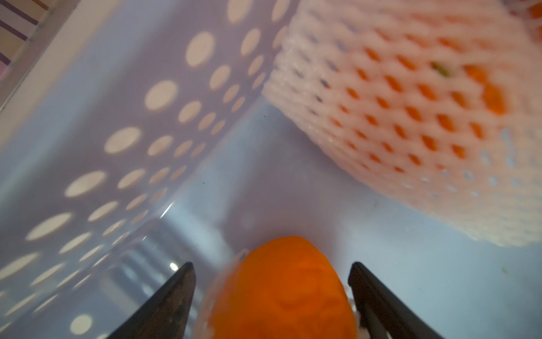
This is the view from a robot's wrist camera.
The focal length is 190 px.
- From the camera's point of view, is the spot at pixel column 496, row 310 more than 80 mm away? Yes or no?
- Yes
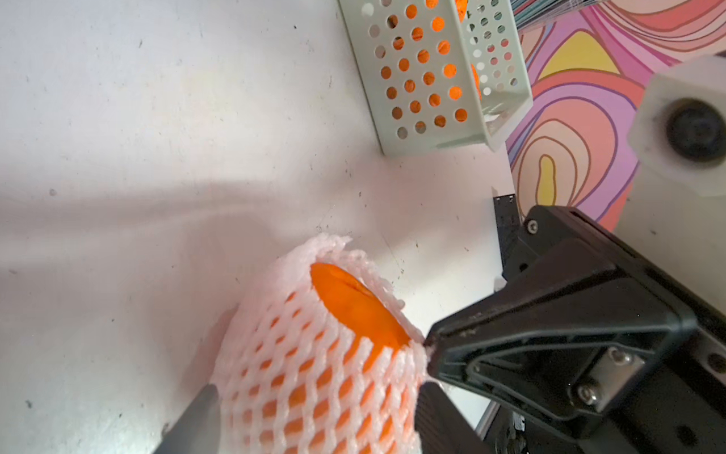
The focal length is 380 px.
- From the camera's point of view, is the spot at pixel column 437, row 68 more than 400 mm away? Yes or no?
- No
